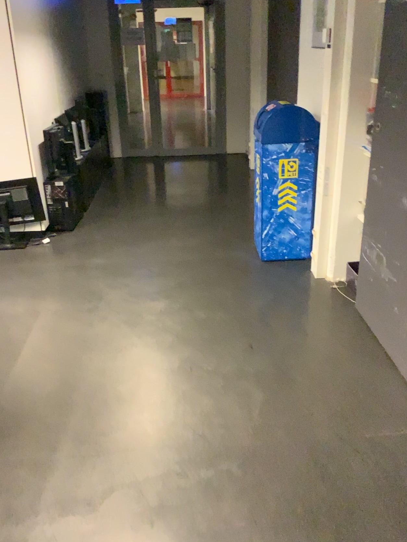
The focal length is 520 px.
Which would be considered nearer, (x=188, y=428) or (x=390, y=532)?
(x=390, y=532)

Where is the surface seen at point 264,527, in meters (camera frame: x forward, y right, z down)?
(1.71, 0.20, 0.84)

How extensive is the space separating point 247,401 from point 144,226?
2.50 m

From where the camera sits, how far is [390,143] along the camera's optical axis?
93.3 inches

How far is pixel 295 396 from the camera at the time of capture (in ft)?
7.63

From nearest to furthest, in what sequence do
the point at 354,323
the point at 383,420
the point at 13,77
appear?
the point at 383,420, the point at 354,323, the point at 13,77

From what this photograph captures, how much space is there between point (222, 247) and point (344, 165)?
1.28 metres

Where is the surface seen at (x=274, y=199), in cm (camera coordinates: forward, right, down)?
(356, 49, -50)

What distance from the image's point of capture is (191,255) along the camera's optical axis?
3871 mm

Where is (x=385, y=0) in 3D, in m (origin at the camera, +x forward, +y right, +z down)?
(2.31, 0.83, -1.24)

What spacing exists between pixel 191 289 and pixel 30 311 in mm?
989

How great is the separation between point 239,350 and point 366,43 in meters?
1.69

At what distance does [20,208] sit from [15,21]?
1.41 m

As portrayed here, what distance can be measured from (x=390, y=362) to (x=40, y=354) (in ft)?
5.77

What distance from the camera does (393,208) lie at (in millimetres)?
2391

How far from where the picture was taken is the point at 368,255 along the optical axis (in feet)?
9.07

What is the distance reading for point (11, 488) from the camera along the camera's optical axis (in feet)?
6.23

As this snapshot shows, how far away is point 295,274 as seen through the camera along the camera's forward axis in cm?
353

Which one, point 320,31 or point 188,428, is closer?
point 188,428

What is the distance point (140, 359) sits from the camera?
104 inches

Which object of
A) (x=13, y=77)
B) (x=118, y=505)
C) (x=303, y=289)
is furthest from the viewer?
(x=13, y=77)

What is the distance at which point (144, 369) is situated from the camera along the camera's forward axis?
2554mm

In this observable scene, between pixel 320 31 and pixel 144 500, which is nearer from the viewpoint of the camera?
pixel 144 500
